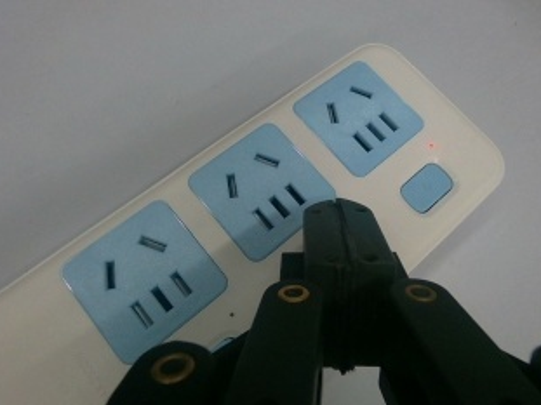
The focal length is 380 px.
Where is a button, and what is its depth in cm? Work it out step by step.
Pixel: (427, 188)
Edge pixels: (414, 174), (437, 200)
Apparent size = √((437 − 414)² + (200 − 174)²) = 35 px
Actual size ≈ 1.1 cm
Distance from the camera = focal length × actual size / apparent size = 380 × 1.1 / 35 = 11.9 cm
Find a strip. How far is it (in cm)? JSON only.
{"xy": [148, 261], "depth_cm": 10.5}
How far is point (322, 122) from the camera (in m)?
0.125
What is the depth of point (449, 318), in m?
0.064
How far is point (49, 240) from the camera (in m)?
0.133
